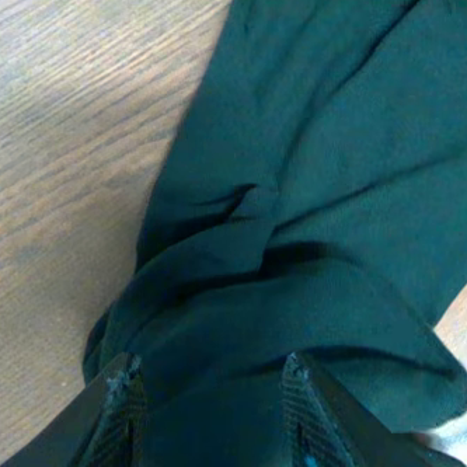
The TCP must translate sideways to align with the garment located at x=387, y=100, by 11.9 centimetres to the right.
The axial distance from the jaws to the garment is 24.6 centimetres.
